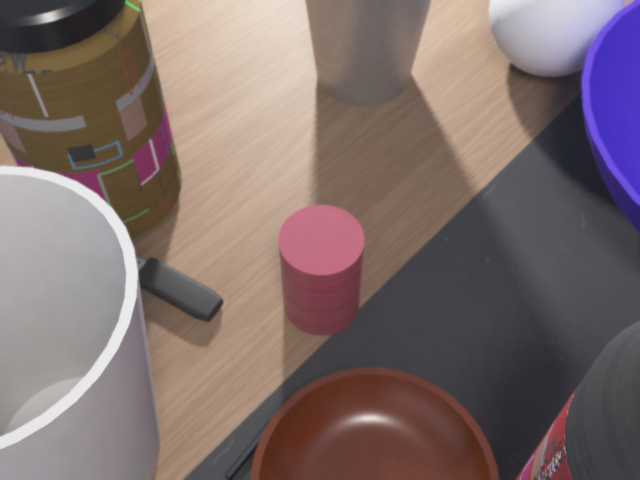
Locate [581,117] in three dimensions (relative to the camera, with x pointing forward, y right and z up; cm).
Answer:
(39.5, 13.5, 6.3)

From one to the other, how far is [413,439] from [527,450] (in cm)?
4.4

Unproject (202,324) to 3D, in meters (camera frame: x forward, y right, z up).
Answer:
(0.327, -0.050, -0.036)

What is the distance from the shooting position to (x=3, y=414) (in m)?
0.294

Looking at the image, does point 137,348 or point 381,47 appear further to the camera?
point 381,47

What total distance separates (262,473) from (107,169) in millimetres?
133

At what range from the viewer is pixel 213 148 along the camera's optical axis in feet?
1.262

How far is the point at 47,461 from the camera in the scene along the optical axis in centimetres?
20.0

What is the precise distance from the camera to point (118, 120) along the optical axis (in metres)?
0.291

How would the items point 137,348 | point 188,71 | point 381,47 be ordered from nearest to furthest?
point 137,348 → point 381,47 → point 188,71

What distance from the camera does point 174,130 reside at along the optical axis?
0.392m

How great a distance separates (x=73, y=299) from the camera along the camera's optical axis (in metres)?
0.270

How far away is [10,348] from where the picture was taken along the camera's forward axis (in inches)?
11.09

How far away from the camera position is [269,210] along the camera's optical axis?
362 millimetres

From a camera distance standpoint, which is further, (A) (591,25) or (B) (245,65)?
(B) (245,65)

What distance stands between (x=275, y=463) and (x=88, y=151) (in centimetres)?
13.8

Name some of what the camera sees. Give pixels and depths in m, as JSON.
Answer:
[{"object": "plug", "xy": [178, 289], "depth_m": 0.329}]

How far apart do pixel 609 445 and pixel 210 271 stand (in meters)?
0.210
